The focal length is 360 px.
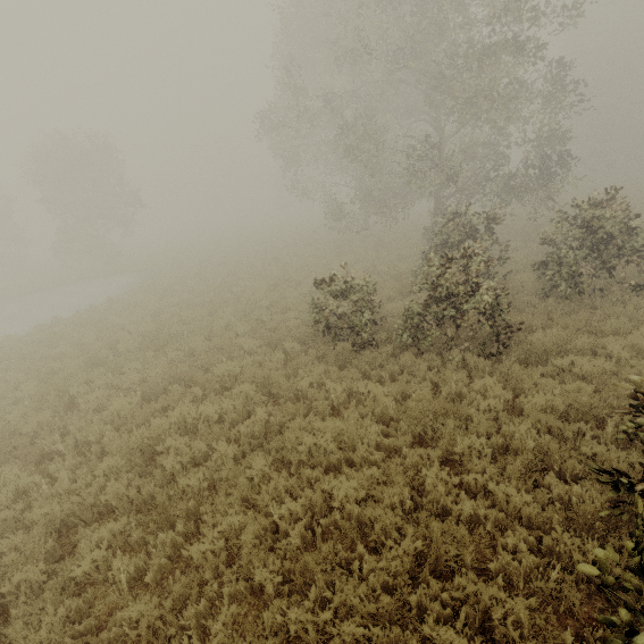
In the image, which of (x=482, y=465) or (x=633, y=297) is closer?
(x=482, y=465)

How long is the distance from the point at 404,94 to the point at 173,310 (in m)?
17.9

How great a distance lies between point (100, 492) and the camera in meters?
6.57

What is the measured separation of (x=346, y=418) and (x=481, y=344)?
401cm

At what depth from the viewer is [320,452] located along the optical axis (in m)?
6.47

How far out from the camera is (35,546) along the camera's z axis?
5298mm

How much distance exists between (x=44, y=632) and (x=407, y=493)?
4.64m

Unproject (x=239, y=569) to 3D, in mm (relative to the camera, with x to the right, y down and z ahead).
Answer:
(-1083, 3218, 4682)

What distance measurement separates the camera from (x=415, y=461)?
20.0 feet

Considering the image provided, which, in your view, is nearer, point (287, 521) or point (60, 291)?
point (287, 521)

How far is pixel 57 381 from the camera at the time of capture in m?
9.98

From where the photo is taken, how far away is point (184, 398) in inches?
354

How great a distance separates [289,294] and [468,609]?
12.8 m

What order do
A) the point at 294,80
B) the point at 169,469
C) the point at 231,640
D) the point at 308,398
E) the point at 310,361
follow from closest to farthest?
the point at 231,640, the point at 169,469, the point at 308,398, the point at 310,361, the point at 294,80

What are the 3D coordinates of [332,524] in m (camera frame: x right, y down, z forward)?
(0.15, 3.01, 5.40)

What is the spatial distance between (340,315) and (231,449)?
492 centimetres

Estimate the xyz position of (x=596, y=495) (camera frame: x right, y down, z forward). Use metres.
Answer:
(3.72, 2.35, 5.00)

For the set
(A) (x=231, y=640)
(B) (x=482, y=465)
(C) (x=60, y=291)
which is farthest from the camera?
(C) (x=60, y=291)

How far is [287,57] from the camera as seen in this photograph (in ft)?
79.2

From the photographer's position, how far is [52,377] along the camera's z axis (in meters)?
10.9

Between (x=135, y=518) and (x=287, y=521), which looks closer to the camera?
(x=287, y=521)

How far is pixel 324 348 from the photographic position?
10.6 metres
